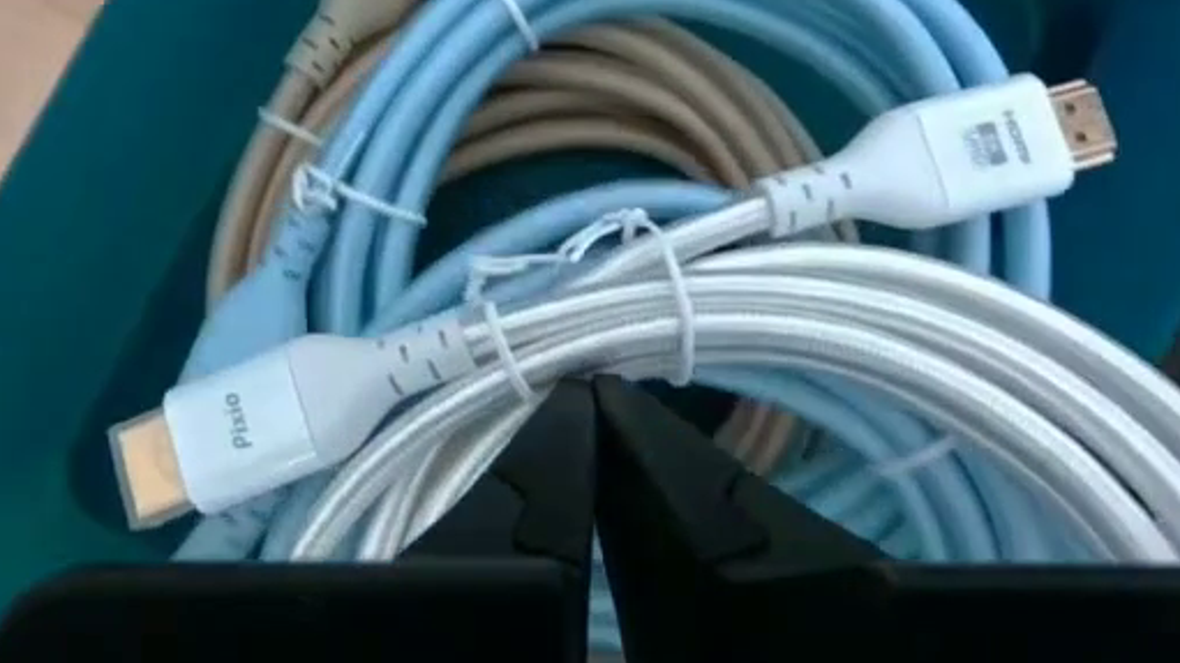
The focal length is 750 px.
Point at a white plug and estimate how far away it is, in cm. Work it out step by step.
Location: (980, 149)
Edge pixels: (772, 206), (1104, 117)
Span in the image = √((1104 − 772)² + (206 − 117)²) = 344 px
Physical span ≈ 5.5 cm
Distance = focal length × physical span ÷ span in the image = 750 × 5.5 ÷ 344 = 12.0 cm
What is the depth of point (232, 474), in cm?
11.3
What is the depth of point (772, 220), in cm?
11.7
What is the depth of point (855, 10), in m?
0.128
